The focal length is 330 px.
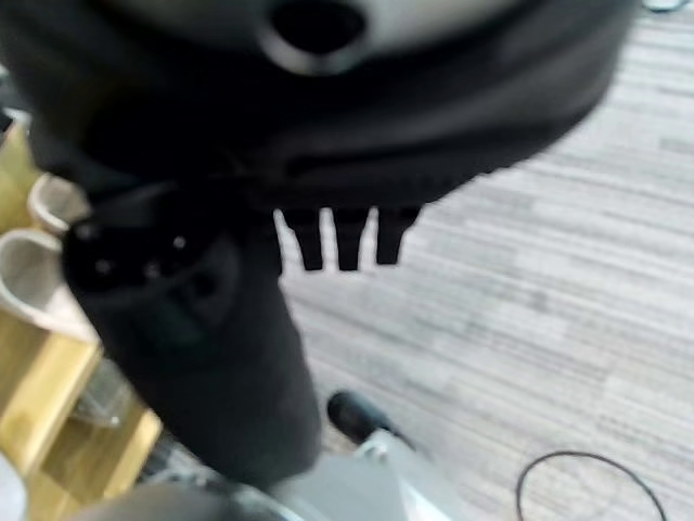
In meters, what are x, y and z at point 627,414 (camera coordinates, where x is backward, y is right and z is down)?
(-0.468, 0.407, 0.206)

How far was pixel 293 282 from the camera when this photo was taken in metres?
0.651

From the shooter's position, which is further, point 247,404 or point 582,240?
point 582,240

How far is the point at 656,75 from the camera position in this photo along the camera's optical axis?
0.610 meters

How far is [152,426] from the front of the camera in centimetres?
51.8

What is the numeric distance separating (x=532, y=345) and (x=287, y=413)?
536 mm

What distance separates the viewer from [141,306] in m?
0.063

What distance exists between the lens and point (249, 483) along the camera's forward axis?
11.2 cm

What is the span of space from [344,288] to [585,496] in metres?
0.474

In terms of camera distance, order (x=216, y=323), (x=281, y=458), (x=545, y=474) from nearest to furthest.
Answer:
(x=216, y=323) < (x=281, y=458) < (x=545, y=474)

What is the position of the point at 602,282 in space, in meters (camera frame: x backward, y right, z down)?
(-0.530, 0.417, 0.017)

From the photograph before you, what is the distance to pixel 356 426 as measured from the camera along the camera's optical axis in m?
0.519

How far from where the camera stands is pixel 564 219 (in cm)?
57.5

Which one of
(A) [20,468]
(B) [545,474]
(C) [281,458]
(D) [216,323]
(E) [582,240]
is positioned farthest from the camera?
(E) [582,240]

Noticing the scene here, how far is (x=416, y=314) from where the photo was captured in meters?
0.577

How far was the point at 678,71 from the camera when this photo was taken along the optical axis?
1.974 ft

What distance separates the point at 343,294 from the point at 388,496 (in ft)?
1.461

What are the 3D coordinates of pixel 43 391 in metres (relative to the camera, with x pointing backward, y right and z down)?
(-0.388, -0.367, 0.144)

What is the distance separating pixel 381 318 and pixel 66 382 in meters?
0.448

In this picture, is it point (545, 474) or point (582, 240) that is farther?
point (582, 240)

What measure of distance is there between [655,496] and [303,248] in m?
0.629

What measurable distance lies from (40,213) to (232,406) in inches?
17.71

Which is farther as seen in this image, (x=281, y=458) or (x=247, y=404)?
(x=281, y=458)
